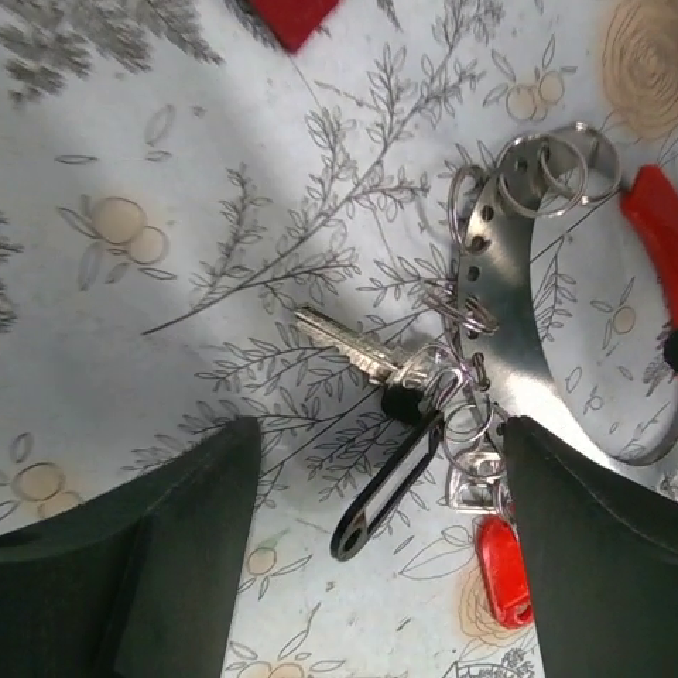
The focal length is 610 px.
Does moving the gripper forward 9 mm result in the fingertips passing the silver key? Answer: No.
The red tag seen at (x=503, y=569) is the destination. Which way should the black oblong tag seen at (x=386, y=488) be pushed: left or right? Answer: right
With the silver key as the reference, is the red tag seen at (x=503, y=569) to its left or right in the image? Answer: right
